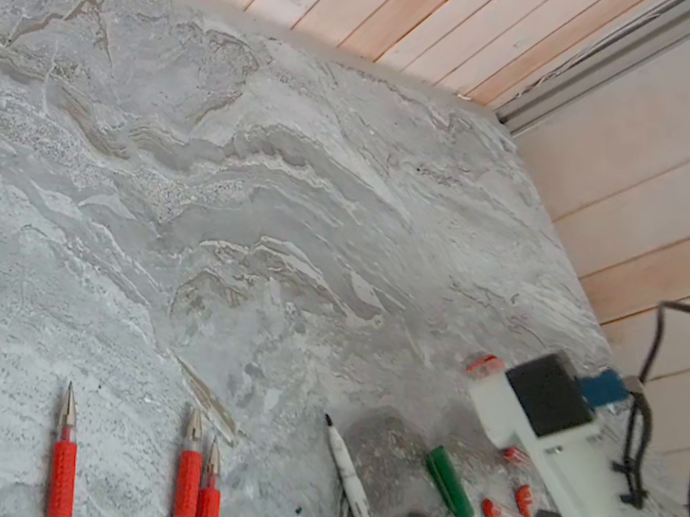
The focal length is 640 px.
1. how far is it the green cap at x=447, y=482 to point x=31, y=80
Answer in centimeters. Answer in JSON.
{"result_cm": 35.4}
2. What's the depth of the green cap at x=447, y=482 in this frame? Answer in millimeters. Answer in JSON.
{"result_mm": 471}
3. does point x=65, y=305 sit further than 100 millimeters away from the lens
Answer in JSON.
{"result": true}
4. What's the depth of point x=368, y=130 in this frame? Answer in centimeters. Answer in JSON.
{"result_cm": 59.8}
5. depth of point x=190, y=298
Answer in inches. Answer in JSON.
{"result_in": 14.1}
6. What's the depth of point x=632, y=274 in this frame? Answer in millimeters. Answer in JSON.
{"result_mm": 853}
